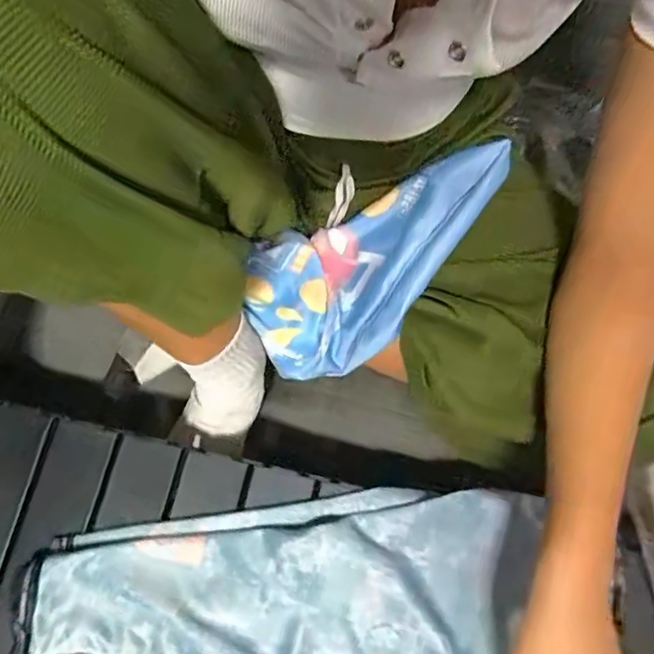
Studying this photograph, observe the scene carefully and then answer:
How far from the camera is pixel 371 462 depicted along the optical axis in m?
0.542

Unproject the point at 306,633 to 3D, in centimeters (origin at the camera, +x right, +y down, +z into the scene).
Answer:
(-1.5, 23.6, 41.8)

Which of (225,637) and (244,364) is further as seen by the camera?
(244,364)

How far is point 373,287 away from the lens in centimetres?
48.0

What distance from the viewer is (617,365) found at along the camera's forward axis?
1.116ft

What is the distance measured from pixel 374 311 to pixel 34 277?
272 mm

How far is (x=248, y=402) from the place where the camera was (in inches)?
20.23

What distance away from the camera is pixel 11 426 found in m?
0.470

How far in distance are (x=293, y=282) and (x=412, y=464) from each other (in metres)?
0.211

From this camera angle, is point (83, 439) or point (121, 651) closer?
point (121, 651)

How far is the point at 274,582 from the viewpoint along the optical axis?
1.405 feet

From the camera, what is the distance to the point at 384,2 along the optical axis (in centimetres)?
23.5

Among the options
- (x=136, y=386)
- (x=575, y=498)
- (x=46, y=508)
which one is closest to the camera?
(x=575, y=498)

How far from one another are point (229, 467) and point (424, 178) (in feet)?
1.138

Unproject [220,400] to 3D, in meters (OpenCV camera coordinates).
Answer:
(-0.099, 0.068, 0.504)

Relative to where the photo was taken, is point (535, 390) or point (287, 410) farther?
point (287, 410)

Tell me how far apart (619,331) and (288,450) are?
0.339 meters

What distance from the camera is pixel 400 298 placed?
1.499 ft

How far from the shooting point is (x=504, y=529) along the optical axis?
44.0 cm

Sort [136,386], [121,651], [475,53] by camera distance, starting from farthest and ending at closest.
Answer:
[136,386]
[121,651]
[475,53]

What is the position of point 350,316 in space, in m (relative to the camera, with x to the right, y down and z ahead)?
(0.021, -0.010, 0.489)

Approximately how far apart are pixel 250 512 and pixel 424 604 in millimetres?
153

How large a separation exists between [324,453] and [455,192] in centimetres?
28.6
